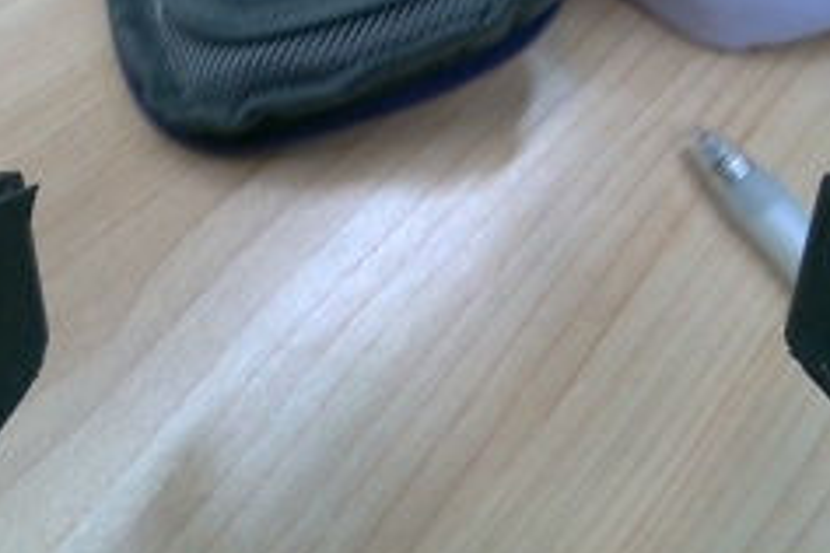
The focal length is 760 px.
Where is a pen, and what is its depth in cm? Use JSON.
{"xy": [768, 215], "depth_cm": 15.2}
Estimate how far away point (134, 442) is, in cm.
13.5
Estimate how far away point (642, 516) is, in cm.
13.1
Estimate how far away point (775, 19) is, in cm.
17.5
